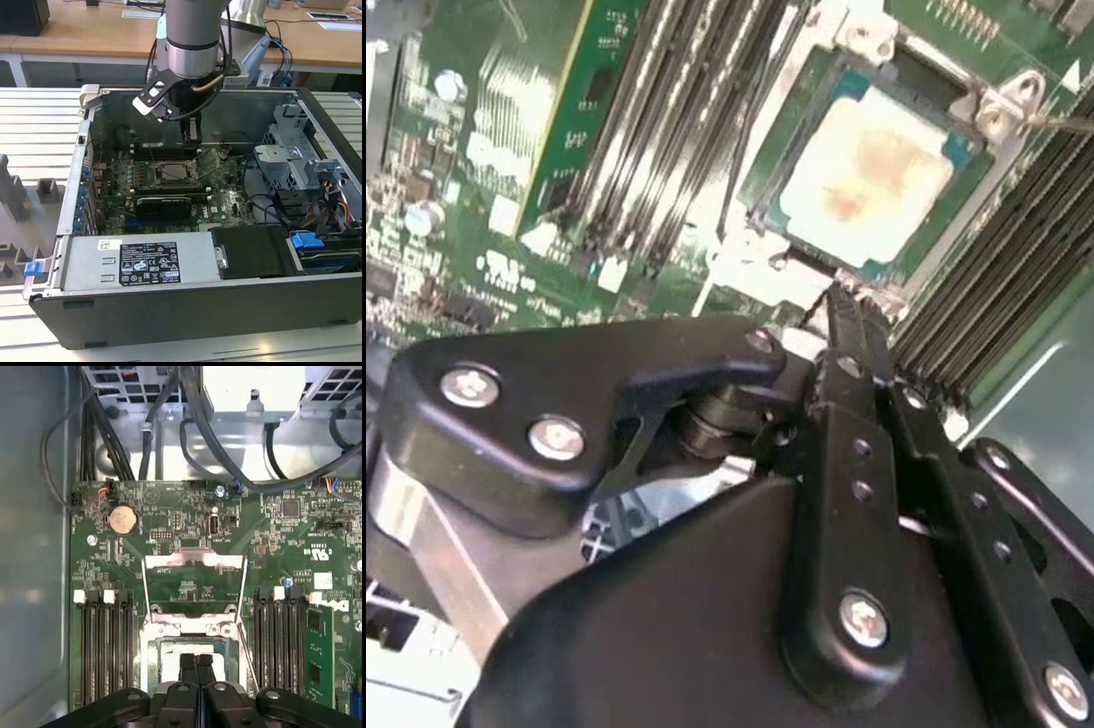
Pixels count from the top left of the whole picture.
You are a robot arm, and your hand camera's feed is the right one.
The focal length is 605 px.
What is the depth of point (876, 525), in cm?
7.7
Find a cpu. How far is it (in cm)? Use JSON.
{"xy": [863, 181], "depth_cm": 18.3}
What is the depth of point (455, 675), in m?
0.213
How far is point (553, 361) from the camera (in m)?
0.081
